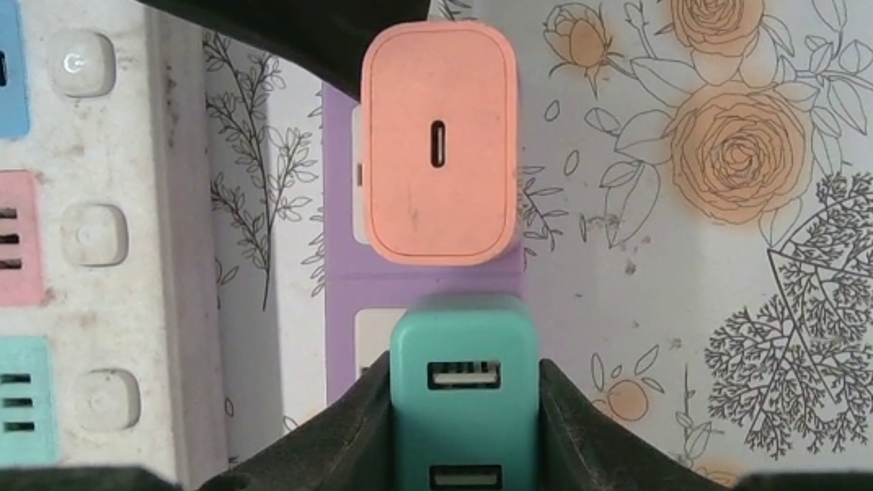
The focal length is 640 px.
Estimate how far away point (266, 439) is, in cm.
19.3
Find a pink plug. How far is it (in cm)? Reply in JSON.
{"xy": [441, 165], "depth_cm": 11.1}
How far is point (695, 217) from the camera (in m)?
0.18
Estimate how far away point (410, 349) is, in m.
0.11
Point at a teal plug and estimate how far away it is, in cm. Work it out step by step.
Location: (465, 413)
Opposite edges: (392, 419), (539, 414)
Size in the image = √((539 − 392)² + (419 − 414)²) = 147 px
True size ≈ 2.5 cm
Depth = focal length × true size ÷ size in the image = 640 × 2.5 ÷ 147 = 10.9 cm
